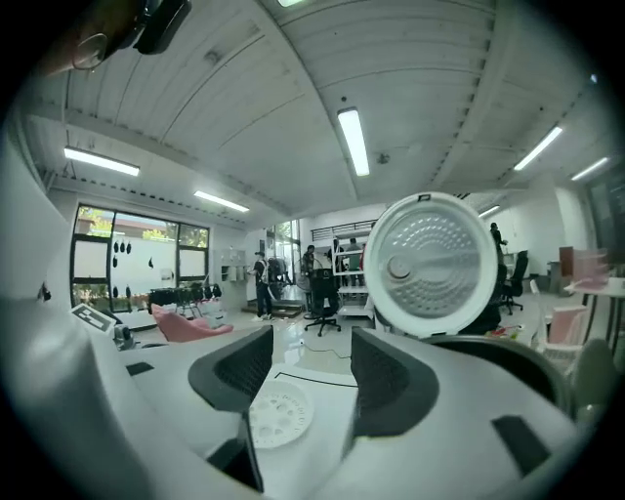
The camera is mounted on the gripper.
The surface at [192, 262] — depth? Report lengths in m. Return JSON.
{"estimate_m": 3.34}

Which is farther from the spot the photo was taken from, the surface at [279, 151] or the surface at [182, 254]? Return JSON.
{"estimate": "surface at [182, 254]"}

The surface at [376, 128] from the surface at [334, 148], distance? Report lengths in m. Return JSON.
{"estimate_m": 0.68}

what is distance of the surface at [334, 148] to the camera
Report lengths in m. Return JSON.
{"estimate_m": 1.94}

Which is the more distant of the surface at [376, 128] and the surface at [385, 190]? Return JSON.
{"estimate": "surface at [385, 190]"}

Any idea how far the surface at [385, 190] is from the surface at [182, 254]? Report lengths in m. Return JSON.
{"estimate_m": 5.42}

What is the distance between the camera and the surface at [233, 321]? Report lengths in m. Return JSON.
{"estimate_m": 3.01}

